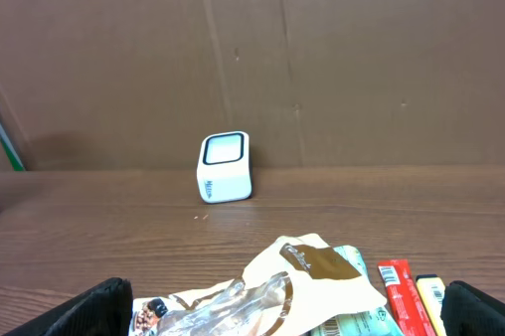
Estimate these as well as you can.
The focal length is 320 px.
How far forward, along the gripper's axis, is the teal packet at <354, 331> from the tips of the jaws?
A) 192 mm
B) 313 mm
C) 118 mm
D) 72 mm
C)
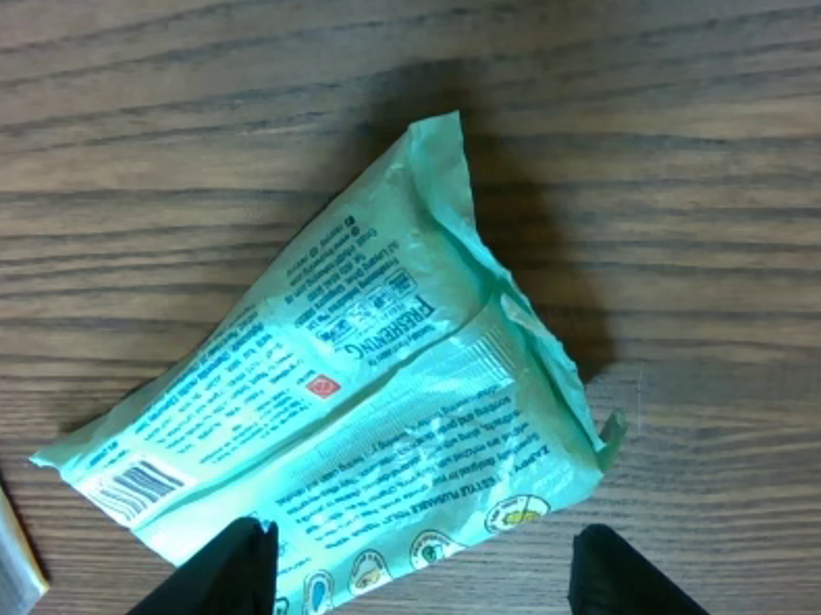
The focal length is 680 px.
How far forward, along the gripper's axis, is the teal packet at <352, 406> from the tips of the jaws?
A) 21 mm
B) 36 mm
B)
